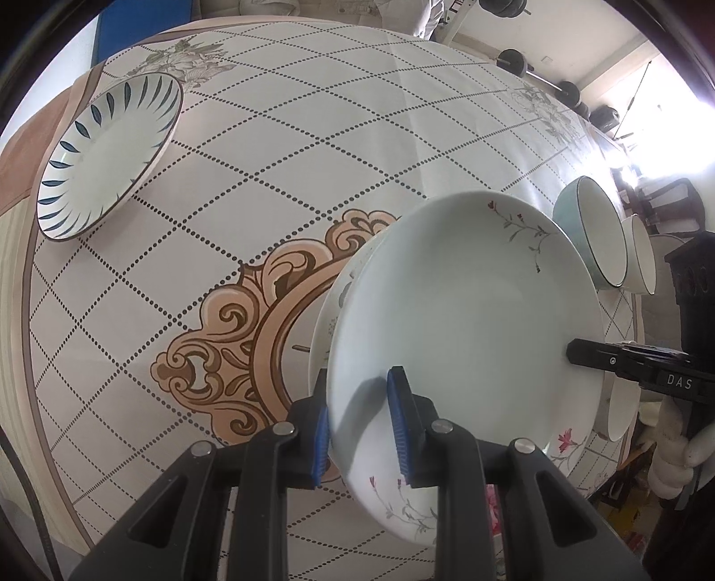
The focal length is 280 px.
Is the surface at (x=360, y=207) less than 10 centimeters away from where the picture was taken? True or false?
Answer:
False
How much farther into the scene does the surface at (x=526, y=374) lie than the surface at (x=418, y=320) (centimetres)?
Answer:
2.3 centimeters
Give the 3D distance separating the surface at (x=526, y=374) and the surface at (x=290, y=212). Measure in centimetres.
Answer:
20.0 centimeters
